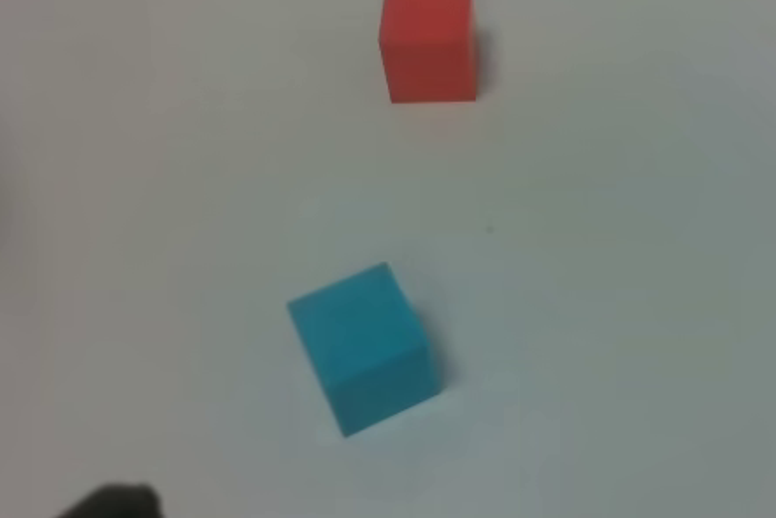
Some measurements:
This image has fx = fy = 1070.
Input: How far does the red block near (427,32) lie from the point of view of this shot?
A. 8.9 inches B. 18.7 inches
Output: B.
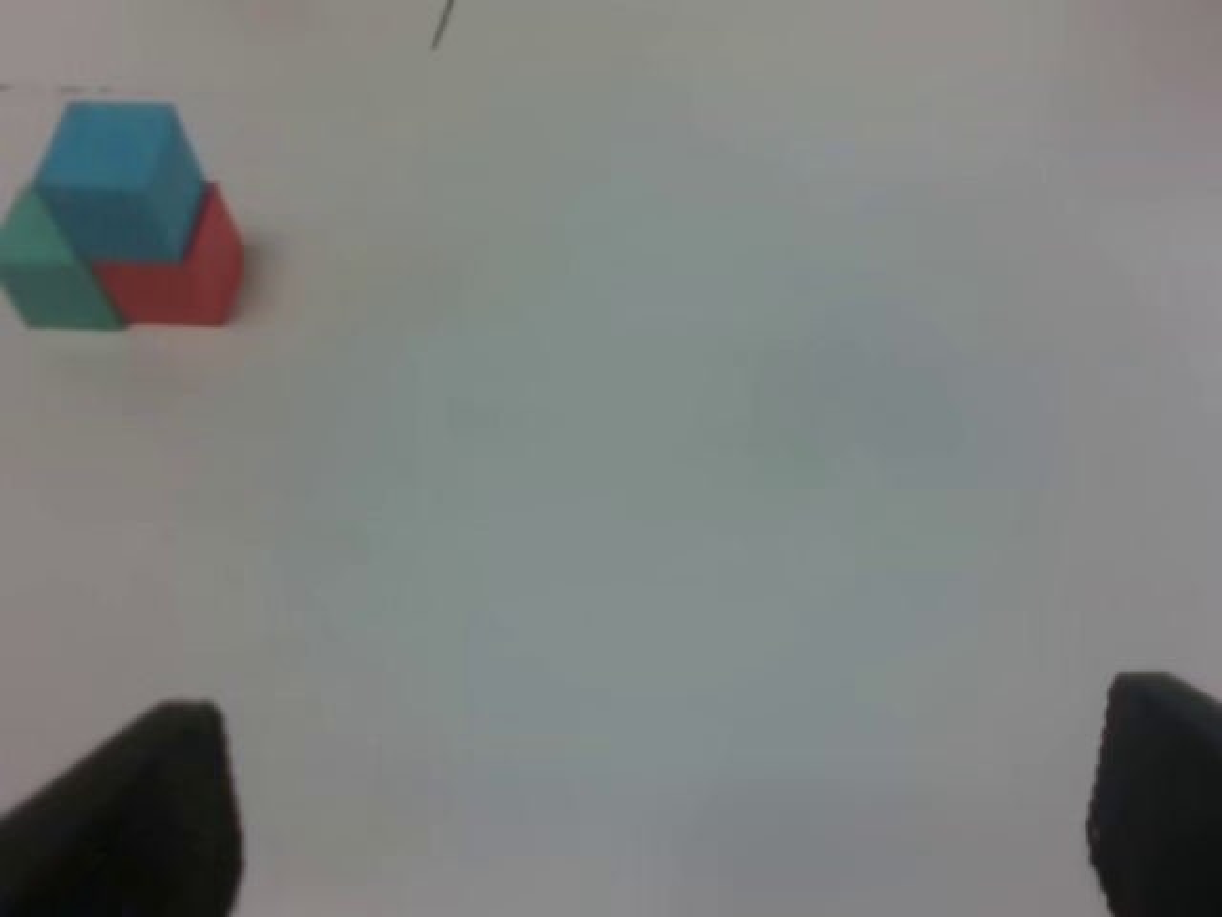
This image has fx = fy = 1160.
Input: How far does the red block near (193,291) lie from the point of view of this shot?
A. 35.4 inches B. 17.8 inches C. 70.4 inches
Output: B.
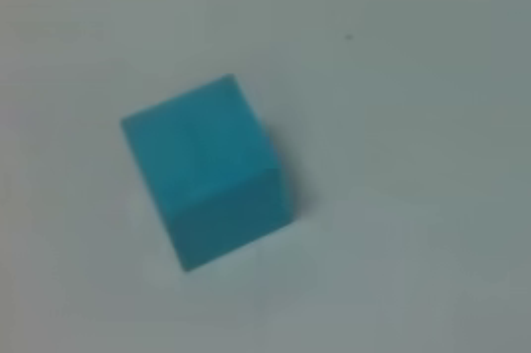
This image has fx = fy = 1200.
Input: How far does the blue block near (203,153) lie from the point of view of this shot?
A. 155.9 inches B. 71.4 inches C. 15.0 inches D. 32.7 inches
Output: C.
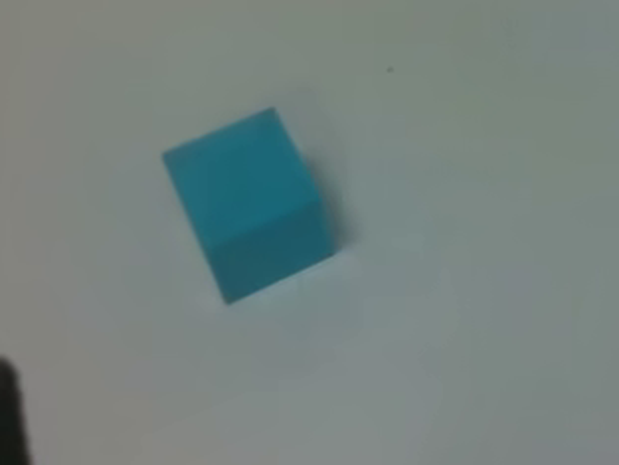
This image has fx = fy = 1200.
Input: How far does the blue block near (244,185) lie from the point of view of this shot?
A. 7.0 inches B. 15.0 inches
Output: B.
